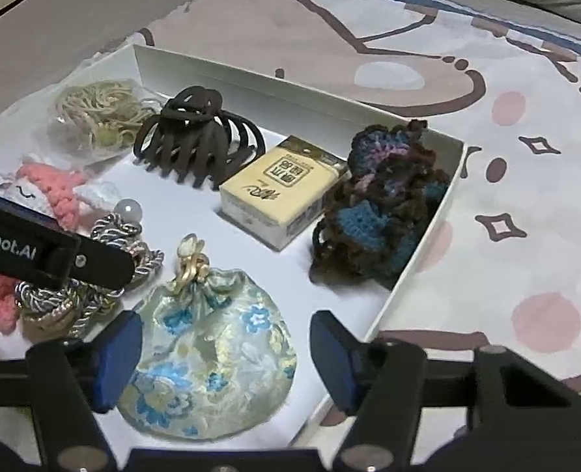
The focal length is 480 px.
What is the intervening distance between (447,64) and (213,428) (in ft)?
1.232

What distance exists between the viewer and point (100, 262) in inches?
6.54

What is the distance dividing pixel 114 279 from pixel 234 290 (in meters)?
0.082

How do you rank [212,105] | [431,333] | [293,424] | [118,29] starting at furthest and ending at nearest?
[118,29], [212,105], [431,333], [293,424]

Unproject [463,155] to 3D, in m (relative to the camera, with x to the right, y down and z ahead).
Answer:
(0.109, -0.049, 0.288)

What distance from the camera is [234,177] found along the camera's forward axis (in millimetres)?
311

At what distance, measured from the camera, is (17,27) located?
57.2 centimetres

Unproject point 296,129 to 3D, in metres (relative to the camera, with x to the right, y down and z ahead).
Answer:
(0.006, -0.082, 0.371)

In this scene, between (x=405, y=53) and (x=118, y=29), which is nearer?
(x=405, y=53)

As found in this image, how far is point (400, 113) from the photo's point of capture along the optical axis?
395mm

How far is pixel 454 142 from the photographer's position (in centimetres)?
30.1

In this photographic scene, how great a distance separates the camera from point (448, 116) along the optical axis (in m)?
0.384

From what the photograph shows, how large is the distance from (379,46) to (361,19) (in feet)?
0.167

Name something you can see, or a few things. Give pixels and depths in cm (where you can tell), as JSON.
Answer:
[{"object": "floral satin pouch", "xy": [211, 361], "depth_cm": 22.5}, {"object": "white shallow box", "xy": [318, 304]}, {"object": "dark crocheted scrunchie", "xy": [380, 204], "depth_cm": 26.1}, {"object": "yellow card box", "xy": [279, 190], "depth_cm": 30.1}]

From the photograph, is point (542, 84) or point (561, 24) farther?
point (561, 24)

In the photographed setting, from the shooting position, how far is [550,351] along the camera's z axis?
0.243m

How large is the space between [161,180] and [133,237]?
8.2 centimetres

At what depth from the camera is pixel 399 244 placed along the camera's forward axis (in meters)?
0.256
